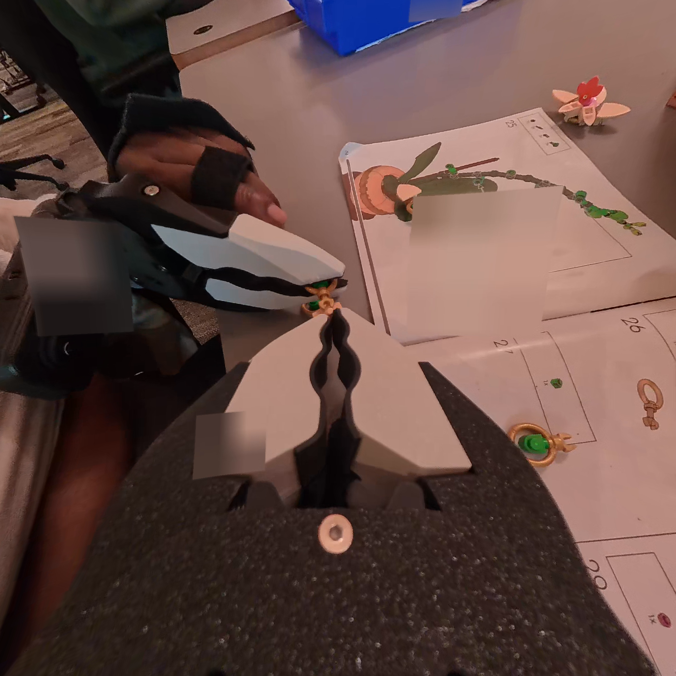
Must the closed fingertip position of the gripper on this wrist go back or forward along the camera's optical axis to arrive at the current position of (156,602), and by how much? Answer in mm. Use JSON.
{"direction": "back", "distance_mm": 101}

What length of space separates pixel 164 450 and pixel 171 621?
0.035m

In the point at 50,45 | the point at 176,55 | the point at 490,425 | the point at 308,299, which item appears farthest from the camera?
the point at 50,45

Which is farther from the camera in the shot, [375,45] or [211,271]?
[375,45]

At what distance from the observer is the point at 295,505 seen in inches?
5.39

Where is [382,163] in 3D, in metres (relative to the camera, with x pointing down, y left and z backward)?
(-0.148, -0.038, -0.242)

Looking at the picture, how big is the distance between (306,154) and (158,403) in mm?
274

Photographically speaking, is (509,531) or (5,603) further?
(5,603)

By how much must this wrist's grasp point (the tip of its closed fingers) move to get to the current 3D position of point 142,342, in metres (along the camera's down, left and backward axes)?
(0.015, 0.217, -0.173)

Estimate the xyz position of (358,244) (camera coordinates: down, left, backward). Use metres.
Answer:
(-0.068, -0.015, -0.206)

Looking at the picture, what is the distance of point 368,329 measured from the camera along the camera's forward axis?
112mm

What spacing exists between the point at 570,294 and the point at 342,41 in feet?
1.312

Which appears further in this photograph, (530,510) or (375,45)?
(375,45)

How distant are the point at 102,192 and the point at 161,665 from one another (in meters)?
0.161

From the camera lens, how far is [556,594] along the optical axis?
4.3cm

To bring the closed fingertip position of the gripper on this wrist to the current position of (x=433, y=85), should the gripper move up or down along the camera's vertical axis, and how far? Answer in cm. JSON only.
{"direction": "up", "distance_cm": 24.6}

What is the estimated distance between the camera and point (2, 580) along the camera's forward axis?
0.466 ft

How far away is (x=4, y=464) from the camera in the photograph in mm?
154

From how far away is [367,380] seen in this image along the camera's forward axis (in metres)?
0.087

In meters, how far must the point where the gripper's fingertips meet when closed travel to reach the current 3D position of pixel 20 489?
0.201

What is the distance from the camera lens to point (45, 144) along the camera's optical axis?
220.9 cm

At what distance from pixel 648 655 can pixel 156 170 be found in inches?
11.03

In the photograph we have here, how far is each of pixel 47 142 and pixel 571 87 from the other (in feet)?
11.261

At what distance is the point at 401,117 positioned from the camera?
0.273 metres

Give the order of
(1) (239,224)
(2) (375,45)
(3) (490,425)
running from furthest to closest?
(2) (375,45)
(1) (239,224)
(3) (490,425)

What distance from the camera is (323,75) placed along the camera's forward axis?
0.345m

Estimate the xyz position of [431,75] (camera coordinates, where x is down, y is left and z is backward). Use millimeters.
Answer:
(-277, -98, -300)
